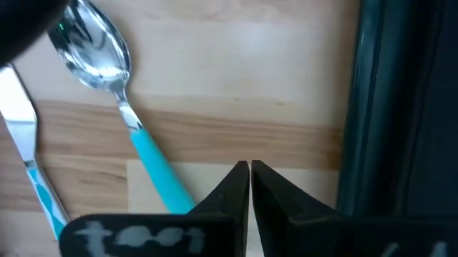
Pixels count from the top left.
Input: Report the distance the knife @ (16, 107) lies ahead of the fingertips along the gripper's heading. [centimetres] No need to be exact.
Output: 5
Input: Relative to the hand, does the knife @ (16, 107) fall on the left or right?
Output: left
